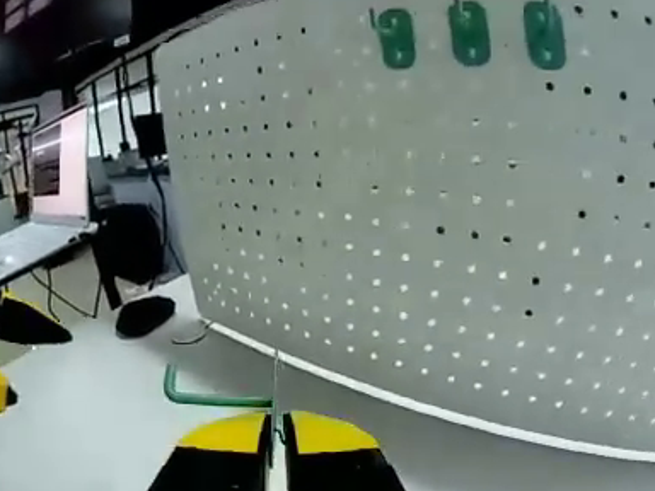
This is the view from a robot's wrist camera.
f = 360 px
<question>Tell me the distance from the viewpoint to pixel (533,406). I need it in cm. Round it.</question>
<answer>25</answer>
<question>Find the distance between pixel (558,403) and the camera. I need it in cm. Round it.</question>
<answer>23</answer>
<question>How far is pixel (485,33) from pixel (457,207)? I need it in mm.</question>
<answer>120</answer>
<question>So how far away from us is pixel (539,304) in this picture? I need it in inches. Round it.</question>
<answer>9</answer>
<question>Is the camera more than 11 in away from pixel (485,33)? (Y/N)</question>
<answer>N</answer>
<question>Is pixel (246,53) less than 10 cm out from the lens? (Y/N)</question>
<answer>N</answer>
